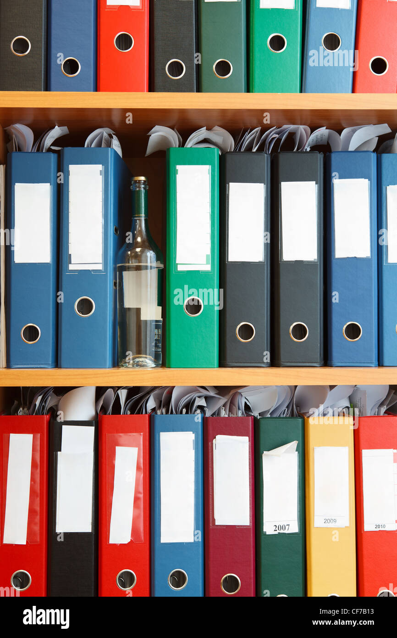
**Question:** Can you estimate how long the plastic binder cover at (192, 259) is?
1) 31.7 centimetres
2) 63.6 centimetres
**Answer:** 1) 31.7 centimetres

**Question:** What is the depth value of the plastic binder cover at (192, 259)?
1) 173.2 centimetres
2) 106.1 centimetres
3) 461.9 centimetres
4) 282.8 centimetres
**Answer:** 2) 106.1 centimetres

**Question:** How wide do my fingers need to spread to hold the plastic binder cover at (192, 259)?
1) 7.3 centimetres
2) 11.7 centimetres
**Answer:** 1) 7.3 centimetres

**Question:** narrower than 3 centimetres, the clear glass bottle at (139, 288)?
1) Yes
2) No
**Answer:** 2) No

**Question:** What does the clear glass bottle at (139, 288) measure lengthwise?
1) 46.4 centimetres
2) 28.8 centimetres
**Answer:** 2) 28.8 centimetres

